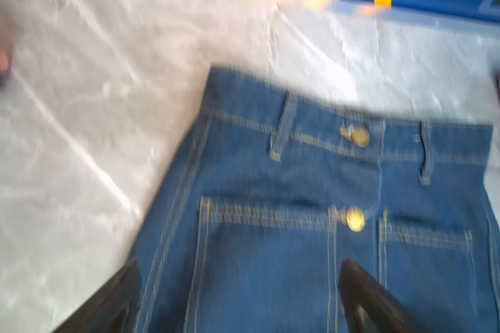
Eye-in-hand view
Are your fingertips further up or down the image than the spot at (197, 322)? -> up
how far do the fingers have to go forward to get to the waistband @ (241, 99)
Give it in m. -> 0.126 m
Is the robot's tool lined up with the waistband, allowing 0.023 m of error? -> nope
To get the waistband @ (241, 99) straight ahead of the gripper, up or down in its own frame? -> up
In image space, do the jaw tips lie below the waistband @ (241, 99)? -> yep
